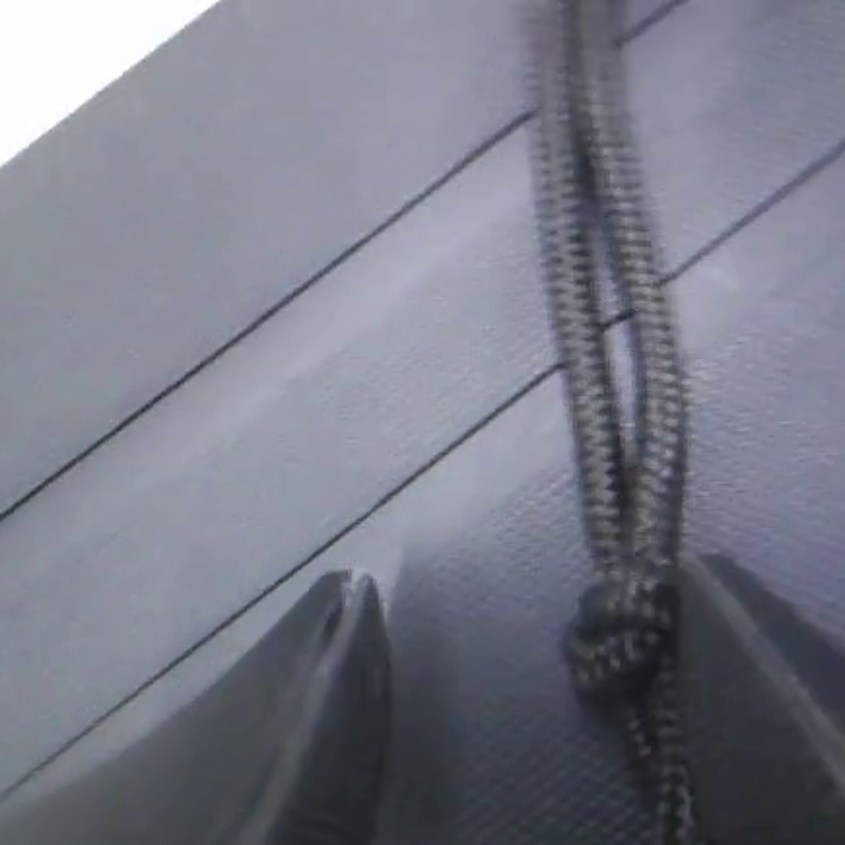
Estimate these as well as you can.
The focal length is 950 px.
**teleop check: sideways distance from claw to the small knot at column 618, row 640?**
1.1 centimetres right, more or less.

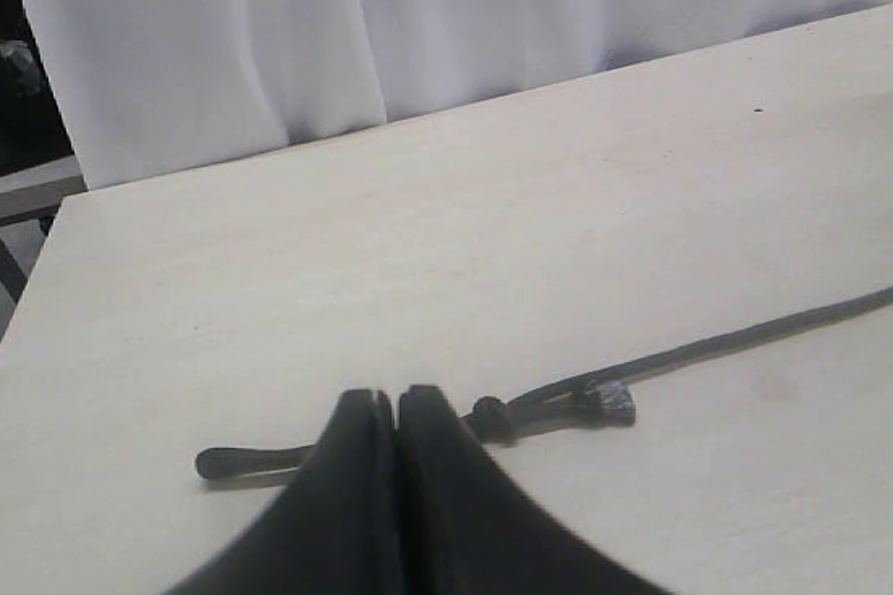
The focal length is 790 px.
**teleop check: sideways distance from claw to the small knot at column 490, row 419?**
4.6 centimetres right, more or less.

